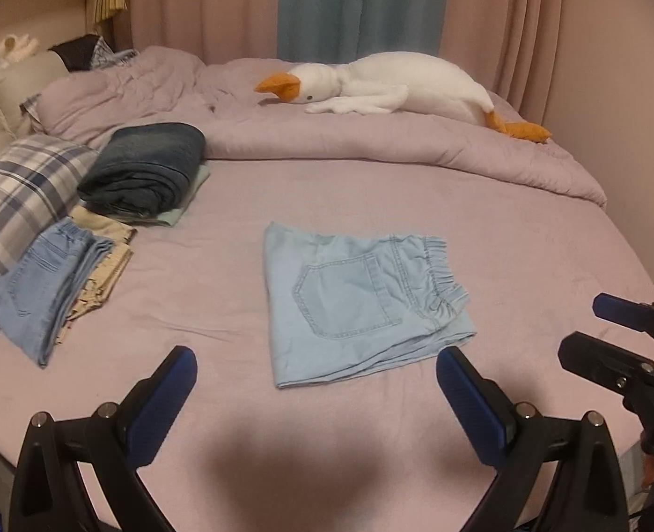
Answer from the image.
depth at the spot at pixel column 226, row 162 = 55.4 centimeters
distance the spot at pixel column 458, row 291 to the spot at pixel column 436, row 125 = 46.7 centimeters
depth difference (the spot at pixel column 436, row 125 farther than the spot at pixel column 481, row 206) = 10.5 centimeters
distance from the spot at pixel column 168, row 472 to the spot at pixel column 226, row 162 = 55.4 centimeters
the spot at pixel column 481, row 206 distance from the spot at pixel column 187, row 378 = 55.8 centimeters
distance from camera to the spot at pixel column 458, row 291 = 33.3 centimeters
